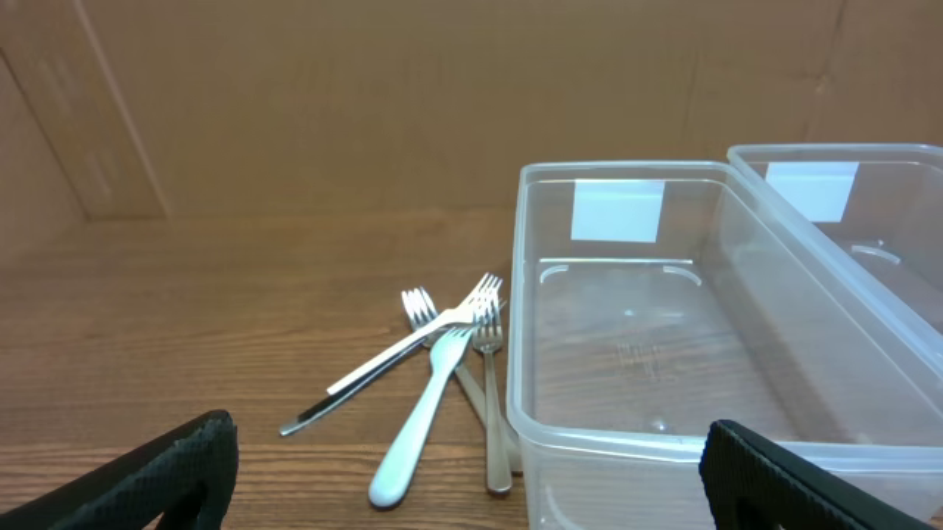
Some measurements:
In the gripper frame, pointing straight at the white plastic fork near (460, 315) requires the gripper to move down.
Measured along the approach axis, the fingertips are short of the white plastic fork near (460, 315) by 27 cm.
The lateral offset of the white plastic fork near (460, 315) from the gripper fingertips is 1 cm left.
